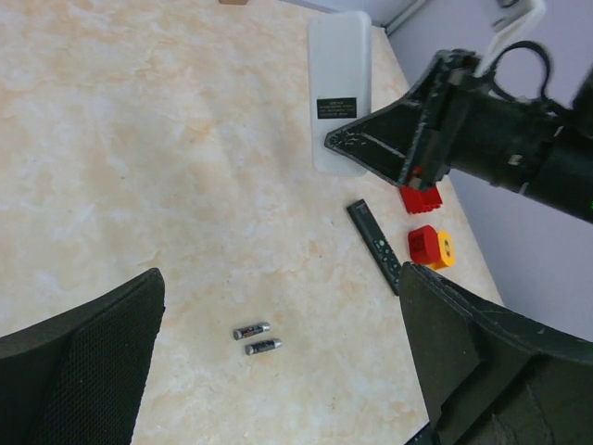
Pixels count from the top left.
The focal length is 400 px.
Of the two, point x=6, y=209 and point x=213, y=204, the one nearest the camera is point x=6, y=209.
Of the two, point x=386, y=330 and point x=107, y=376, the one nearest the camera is point x=107, y=376.
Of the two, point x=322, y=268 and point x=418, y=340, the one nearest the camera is point x=418, y=340.
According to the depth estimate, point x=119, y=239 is 38.6cm from the camera.
